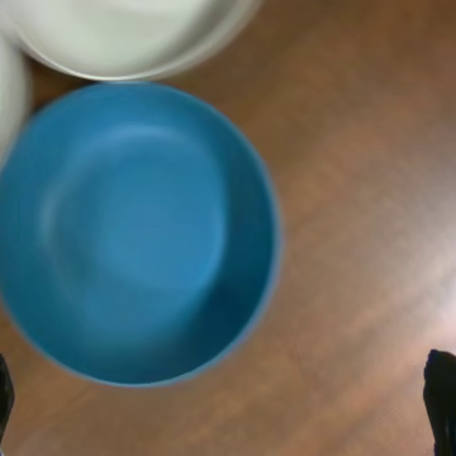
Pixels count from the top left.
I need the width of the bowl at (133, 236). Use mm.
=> The bowl at (133, 236) measures 201 mm across.
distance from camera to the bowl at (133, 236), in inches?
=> Relative to the camera, the bowl at (133, 236) sits at a depth of 12.5 in.
